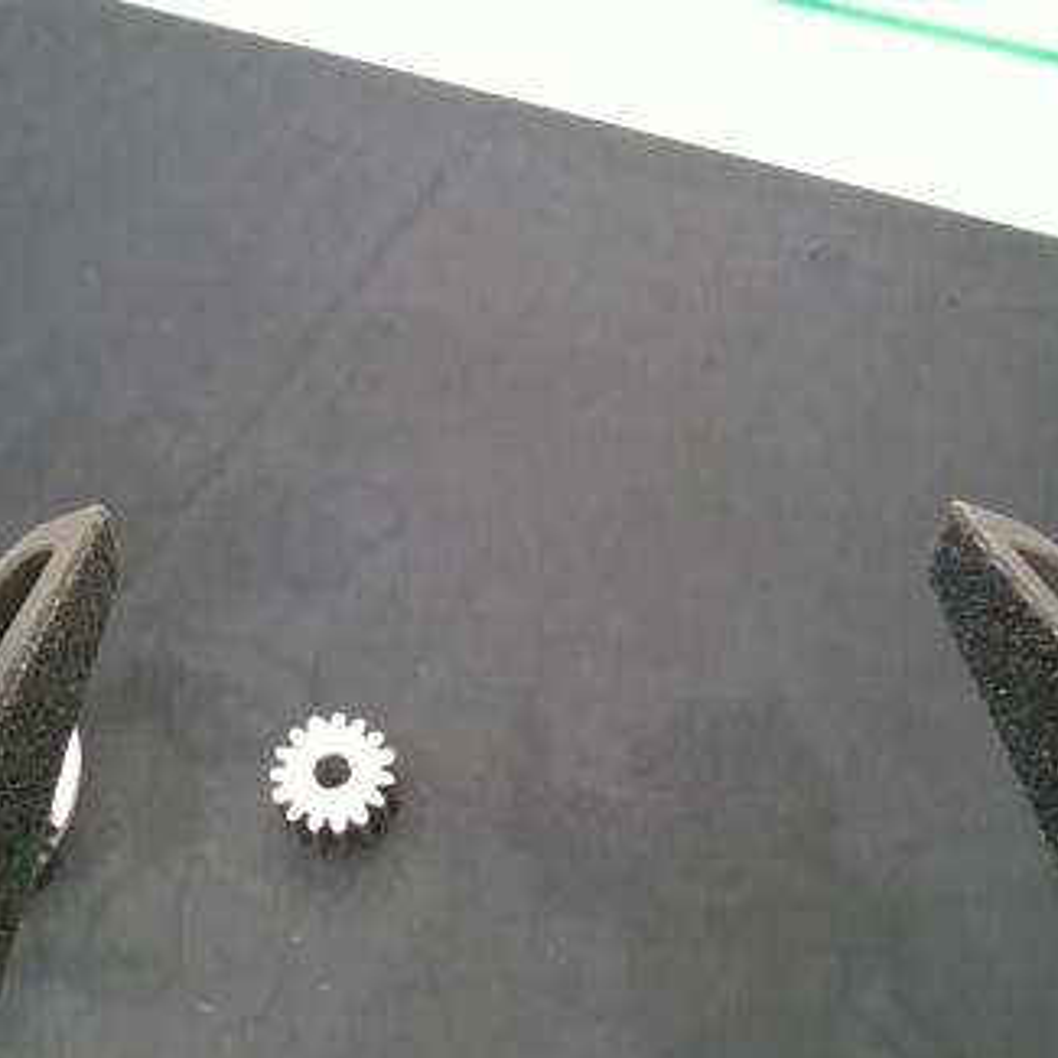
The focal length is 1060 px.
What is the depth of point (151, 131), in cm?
71.0
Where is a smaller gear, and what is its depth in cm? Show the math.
Pixel: (336, 786)
Edges: (325, 719), (343, 841)
Apparent size = sqrt((343 - 325)**2 + (841 - 719)**2) = 123 px
Actual size ~ 5.2 cm
Depth = focal length * actual size / apparent size = 1060 * 5.2 / 123 = 44.8 cm
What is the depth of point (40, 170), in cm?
69.2
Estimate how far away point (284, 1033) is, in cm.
40.8
